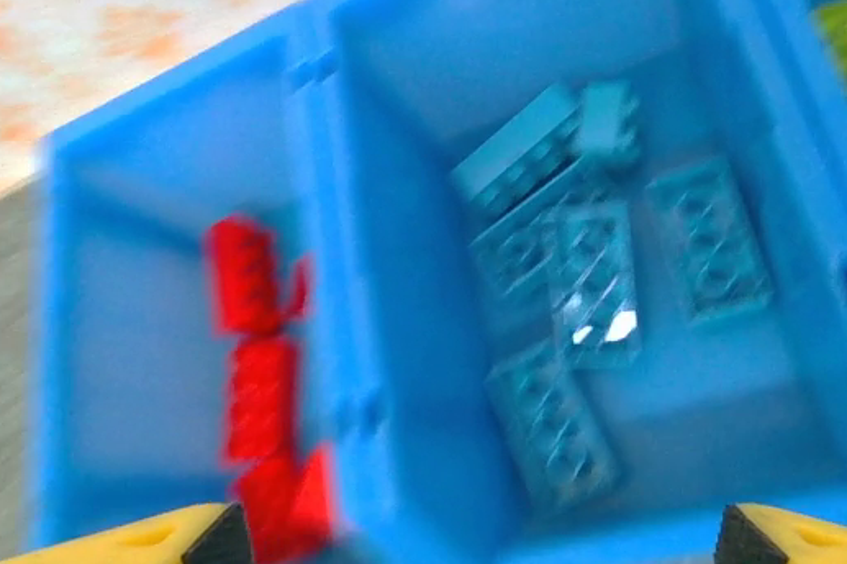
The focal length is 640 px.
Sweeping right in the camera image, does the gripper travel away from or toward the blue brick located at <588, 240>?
toward
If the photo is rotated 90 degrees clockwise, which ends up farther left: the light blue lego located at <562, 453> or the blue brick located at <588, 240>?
the light blue lego
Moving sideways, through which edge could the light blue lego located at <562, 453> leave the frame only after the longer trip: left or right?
left
